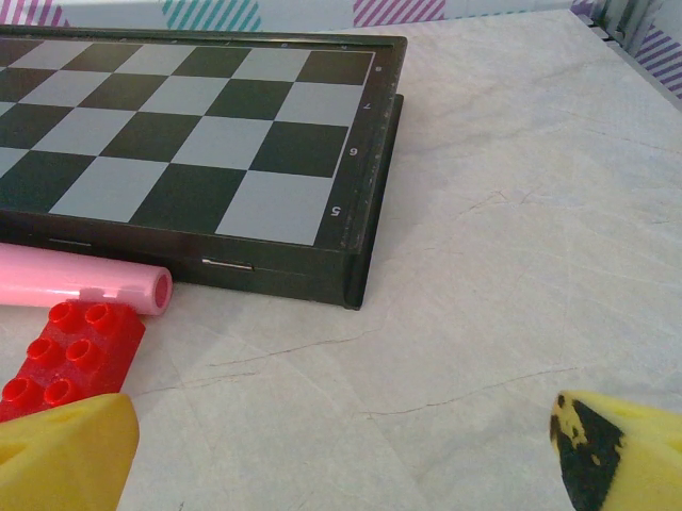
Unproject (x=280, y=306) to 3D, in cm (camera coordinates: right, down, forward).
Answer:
(-2.5, 2.2, 19.1)

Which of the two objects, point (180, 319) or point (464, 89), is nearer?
point (180, 319)

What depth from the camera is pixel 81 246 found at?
18.9 centimetres

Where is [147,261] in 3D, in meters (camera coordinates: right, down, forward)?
(-0.085, 0.002, 0.189)

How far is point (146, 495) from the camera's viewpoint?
0.475ft

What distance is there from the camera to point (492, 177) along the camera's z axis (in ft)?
0.784

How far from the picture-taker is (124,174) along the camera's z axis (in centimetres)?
19.6

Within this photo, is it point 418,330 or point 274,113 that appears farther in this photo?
point 274,113

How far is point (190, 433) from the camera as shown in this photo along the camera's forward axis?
0.158m

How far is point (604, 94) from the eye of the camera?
11.32 inches

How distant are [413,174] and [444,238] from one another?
0.171 ft

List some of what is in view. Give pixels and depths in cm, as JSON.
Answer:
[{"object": "brick", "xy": [70, 357], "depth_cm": 15.4}]

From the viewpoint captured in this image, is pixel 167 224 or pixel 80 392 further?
pixel 167 224

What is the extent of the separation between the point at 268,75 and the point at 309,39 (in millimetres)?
47

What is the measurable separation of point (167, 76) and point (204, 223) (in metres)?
0.136

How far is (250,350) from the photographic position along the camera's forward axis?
0.178 m

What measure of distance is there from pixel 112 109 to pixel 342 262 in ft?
0.553

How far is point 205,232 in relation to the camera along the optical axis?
6.62 inches
